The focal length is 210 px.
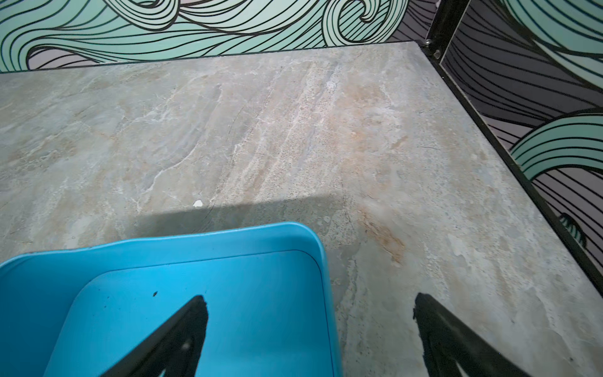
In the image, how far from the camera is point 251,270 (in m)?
0.165

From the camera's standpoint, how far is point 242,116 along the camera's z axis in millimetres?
264

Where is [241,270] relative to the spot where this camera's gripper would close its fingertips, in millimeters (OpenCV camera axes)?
(-52, 11, 71)

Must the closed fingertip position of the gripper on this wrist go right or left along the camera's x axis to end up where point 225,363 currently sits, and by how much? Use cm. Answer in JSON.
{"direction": "left", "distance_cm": 5.3}

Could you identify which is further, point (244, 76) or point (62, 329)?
point (244, 76)

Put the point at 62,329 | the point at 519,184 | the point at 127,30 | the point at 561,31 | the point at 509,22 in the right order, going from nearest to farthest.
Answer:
the point at 62,329 → the point at 519,184 → the point at 561,31 → the point at 509,22 → the point at 127,30

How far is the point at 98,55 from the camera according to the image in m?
0.355

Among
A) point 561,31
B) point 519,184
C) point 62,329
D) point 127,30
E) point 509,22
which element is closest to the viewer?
point 62,329

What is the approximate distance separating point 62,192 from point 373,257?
0.991 feet

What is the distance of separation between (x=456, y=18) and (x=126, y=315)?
550mm

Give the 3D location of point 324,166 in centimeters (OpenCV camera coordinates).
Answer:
(1.5, -1.9, 22.2)

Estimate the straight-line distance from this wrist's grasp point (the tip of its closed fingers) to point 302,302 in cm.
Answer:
6.6

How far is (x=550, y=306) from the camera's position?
15.4cm

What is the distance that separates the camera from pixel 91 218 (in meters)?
0.194

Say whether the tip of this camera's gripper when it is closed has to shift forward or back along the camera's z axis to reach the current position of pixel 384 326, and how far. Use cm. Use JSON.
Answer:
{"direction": "forward", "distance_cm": 5.2}

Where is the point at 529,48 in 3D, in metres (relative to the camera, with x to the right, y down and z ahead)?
(0.269, -0.158, 0.260)

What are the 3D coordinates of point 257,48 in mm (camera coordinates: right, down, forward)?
(-92, -226, 374)

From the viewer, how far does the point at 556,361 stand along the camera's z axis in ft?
0.450

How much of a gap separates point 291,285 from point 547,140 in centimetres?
33.0

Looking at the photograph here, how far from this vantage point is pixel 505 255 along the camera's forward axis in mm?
173

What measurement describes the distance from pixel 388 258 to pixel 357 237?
0.094ft

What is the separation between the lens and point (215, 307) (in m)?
0.153

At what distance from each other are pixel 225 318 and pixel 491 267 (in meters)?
0.205

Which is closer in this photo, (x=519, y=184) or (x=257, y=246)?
(x=257, y=246)

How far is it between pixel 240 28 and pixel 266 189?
29.3 centimetres

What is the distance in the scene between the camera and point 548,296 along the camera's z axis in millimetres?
157

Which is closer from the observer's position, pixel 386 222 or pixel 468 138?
pixel 386 222
